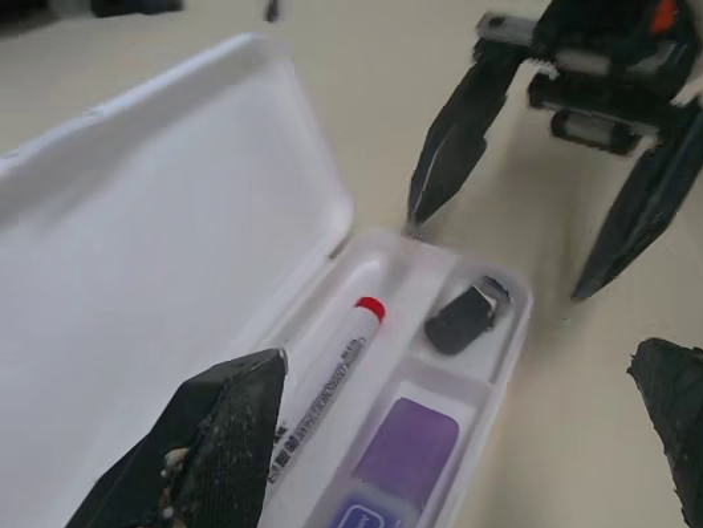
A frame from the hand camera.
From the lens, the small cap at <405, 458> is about 6.9 in away.
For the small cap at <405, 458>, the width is 1.0 in.
